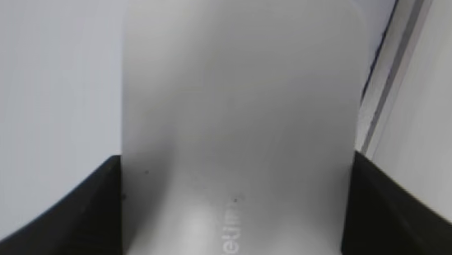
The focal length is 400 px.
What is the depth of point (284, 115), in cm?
10.3
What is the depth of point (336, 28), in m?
0.100
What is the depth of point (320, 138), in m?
0.104
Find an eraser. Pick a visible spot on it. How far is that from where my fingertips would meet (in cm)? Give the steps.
Where the fingertips would meet: at (232, 179), depth ≈ 12.1 cm
Eraser: at (239, 101), depth ≈ 10.2 cm
Forward = object depth − fingertip depth = 10.2 − 12.1 = -1.9 cm
Right of the fingertips ≈ 0.2 cm
Down from the fingertips ≈ -2.4 cm
Total distance = √(forward² + right² + down²) = √((-1.9)² + 0.2² + (-2.4)²) = 3.1 cm
